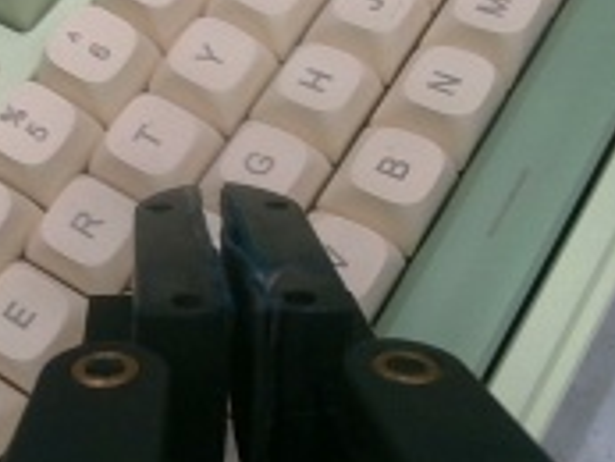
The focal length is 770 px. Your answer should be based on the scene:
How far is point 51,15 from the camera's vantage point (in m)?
0.146

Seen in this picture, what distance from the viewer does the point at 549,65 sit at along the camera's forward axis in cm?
14.2

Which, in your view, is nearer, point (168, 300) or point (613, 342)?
point (168, 300)

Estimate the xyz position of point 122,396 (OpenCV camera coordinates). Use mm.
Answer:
(-17, 16, 71)

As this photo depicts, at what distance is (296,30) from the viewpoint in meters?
0.146

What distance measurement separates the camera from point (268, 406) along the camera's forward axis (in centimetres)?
8.4

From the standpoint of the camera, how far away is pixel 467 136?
5.35 inches

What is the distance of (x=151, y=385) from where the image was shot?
73 millimetres

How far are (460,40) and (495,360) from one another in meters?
0.056

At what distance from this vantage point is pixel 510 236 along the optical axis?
0.126m

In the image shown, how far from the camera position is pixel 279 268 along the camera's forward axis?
89 millimetres

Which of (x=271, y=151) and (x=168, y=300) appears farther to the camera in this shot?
(x=271, y=151)

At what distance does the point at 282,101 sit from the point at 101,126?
0.105ft

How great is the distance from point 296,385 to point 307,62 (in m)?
0.072

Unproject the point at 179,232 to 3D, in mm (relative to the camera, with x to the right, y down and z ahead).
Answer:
(-17, 0, 99)

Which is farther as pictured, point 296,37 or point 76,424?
point 296,37

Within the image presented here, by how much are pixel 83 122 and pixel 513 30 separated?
75 millimetres

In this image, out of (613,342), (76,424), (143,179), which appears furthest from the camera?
(613,342)

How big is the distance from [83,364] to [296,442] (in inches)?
1.01

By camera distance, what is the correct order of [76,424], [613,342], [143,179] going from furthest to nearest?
[613,342]
[143,179]
[76,424]

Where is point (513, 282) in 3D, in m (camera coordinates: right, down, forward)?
(0.030, 0.008, 0.123)

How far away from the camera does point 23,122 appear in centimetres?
12.8
